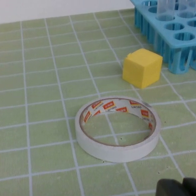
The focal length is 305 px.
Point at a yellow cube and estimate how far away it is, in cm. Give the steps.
Position in the image: (142, 67)
Endpoints: (138, 87), (145, 49)
Apparent span = √((145 - 138)² + (87 - 49)²) = 39 px
Physical span ≈ 5.3 cm
Depth = focal length · physical span / apparent span = 305 · 5.3 / 39 = 41.4 cm
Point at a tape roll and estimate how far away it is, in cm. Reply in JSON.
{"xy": [117, 129], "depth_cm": 35.3}
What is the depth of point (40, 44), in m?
0.541
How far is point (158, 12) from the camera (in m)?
0.458
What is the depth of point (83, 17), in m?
0.619
